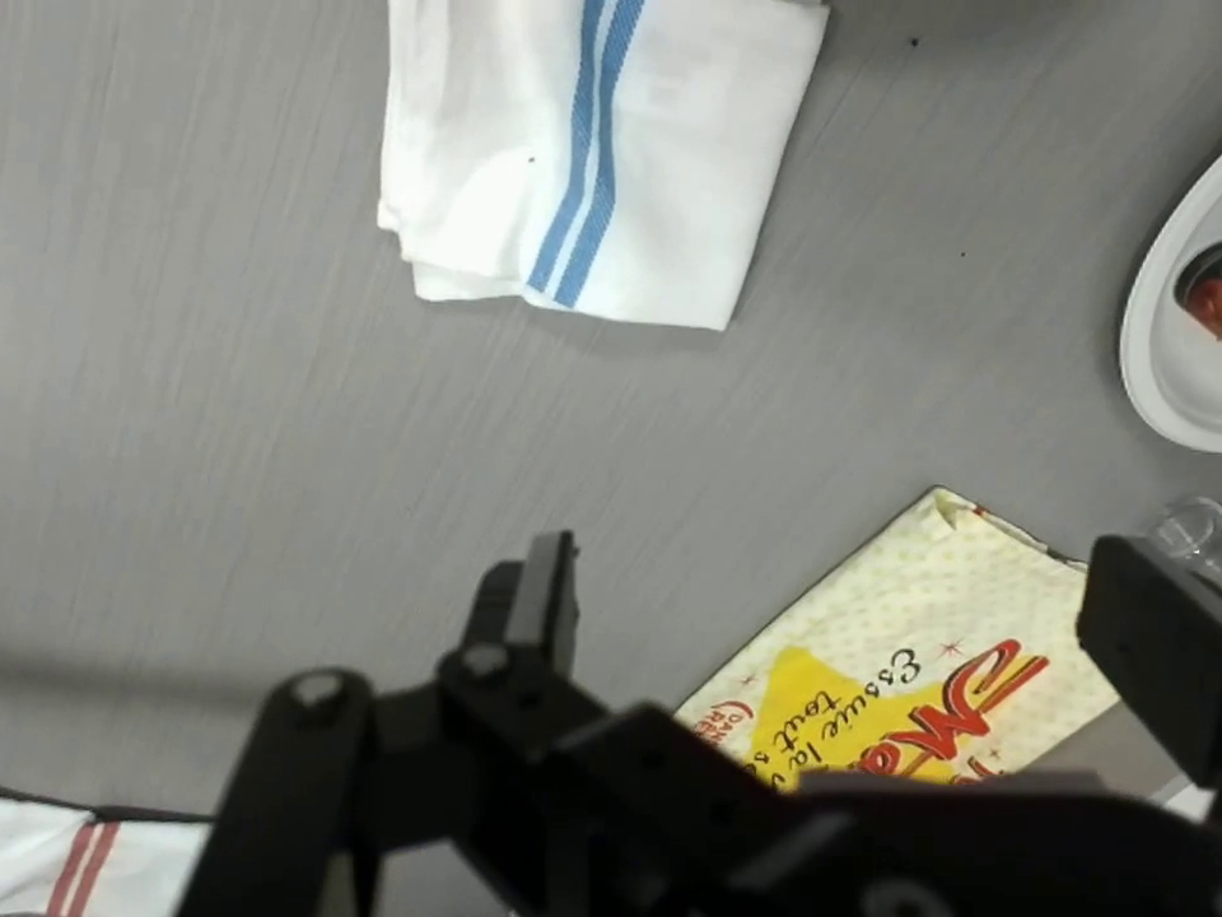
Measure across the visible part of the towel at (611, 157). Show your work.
Physical size: about 16.2 cm
Edges: (384, 145), (778, 166)
Apparent size = sqrt((778 - 384)^2 + (166 - 145)^2) = 395 px
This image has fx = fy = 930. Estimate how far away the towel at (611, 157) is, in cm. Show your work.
Depth = focal length * physical size / apparent size = 930 * 16.2 / 395 = 38.1 cm
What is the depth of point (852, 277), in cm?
45.1
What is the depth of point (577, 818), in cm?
9.3
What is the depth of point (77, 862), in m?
0.610
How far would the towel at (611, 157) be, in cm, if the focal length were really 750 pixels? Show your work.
Depth = focal length * physical size / apparent size = 750 * 16.2 / 395 = 30.8 cm
